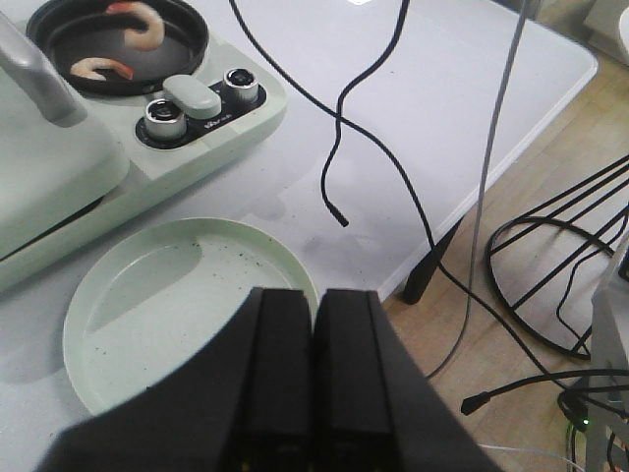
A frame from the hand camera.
<question>How far back from the lens is the surface at (133, 289)?</question>
<answer>15.3 inches</answer>
<question>From this vantage point, how far off is the surface at (53, 173)?</question>
<answer>12.8 inches</answer>
<question>Give the 3D distance separating the surface at (602, 129) and the surface at (68, 270).</question>
<answer>94.0 inches</answer>
<question>Depth of the surface at (602, 129) from the viewer?</question>
<answer>86.8 inches</answer>
